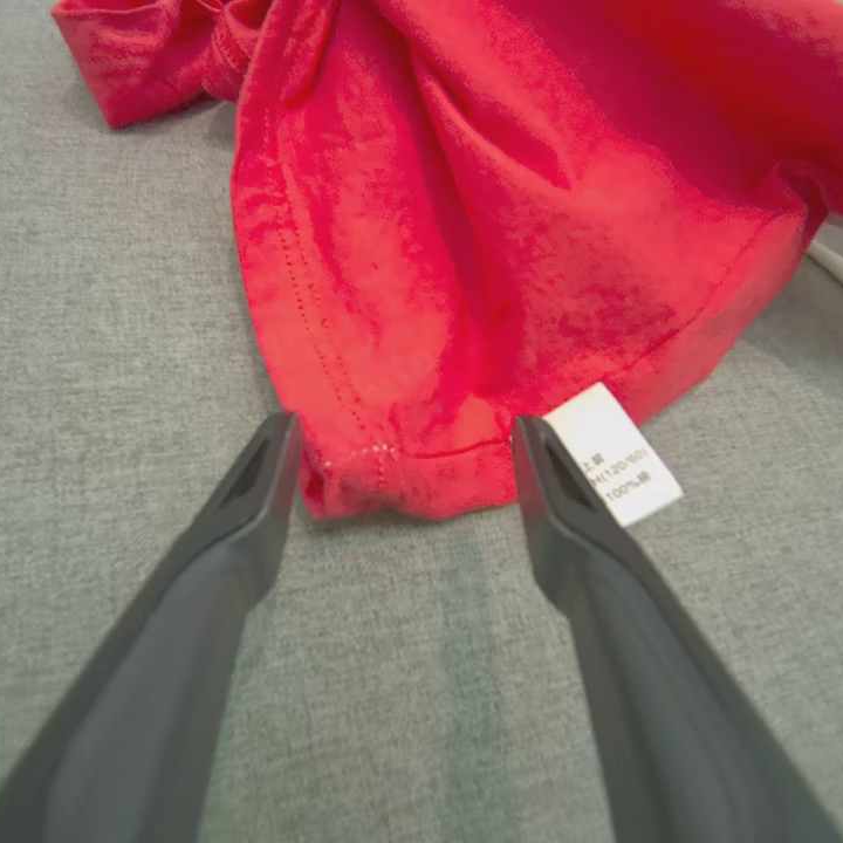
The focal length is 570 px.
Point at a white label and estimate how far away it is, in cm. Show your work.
Pixel: (612, 453)
Edges: (572, 398), (655, 513)
Size in pixels = √((655 − 572)² + (513 − 398)²) = 142 px
Actual size ≈ 3.1 cm
Depth = focal length × actual size ÷ size in pixels = 570 × 3.1 ÷ 142 = 12.4 cm
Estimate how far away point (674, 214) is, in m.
0.149
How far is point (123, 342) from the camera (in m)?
0.134
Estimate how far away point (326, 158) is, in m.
0.156
